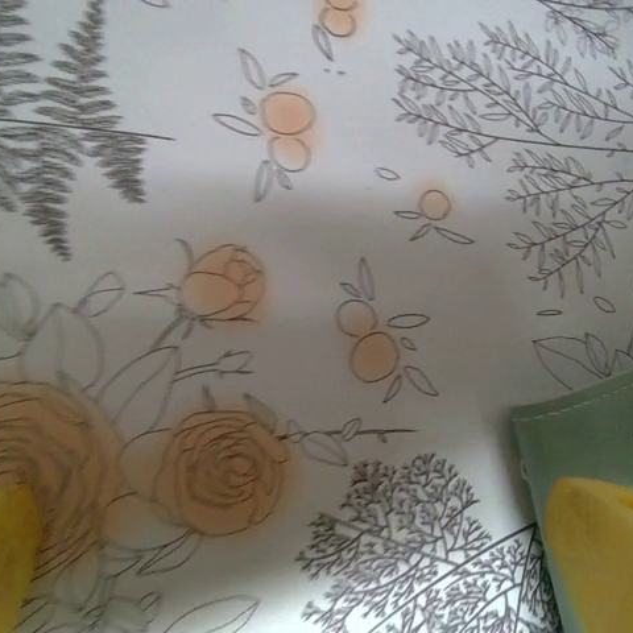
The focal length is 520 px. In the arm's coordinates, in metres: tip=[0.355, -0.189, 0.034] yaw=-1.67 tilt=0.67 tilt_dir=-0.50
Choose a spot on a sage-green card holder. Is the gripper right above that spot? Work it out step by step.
Sage-green card holder: pixel (628, 429)
Spot straight below the gripper: (268, 489)
Error right in the image ≈ 0.072 m
Error up in the image ≈ 0.011 m
Image right, in the arm's axes = (cos(yaw), sin(yaw)) = (cos(-1.67), sin(-1.67)) = (-0.099, -0.995)
Image up, in the arm's axes = (-sin(yaw), cos(yaw)) = (0.995, -0.099)
Move = error right × image right + error up × image up = 0.072 × (-0.099, -0.995) + 0.011 × (0.995, -0.099) = (0.004, -0.073) m
Target = tip + move = (0.355, -0.189) + (0.004, -0.073) = (0.359, -0.262) m
Distance to move = √(0.004² + (-0.073)²) = 0.073 m
Lined up (within 0.02 m)? 0.073 ≥ 0.02, so no
